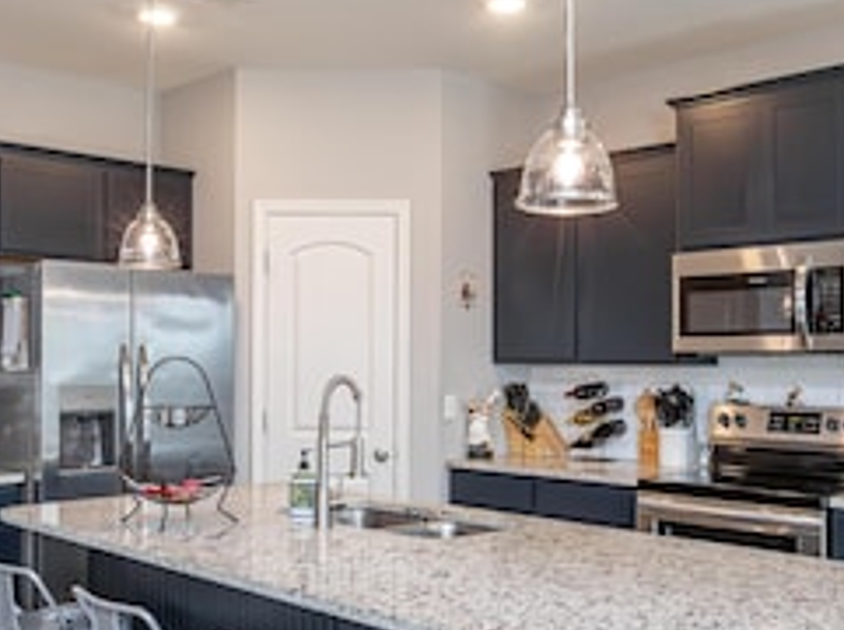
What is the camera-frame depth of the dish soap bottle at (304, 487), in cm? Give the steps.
Edge pixels: (307, 450), (301, 524)
True span parallel to the image plane ~ 21.4 cm
Span in pixels = sqrt((307 - 301)**2 + (524 - 450)**2) = 74 px
Focal length ~ 1100 px
Distance = focal length * true span / span in pixels = 1100 * 21.4 / 74 = 318.1 cm
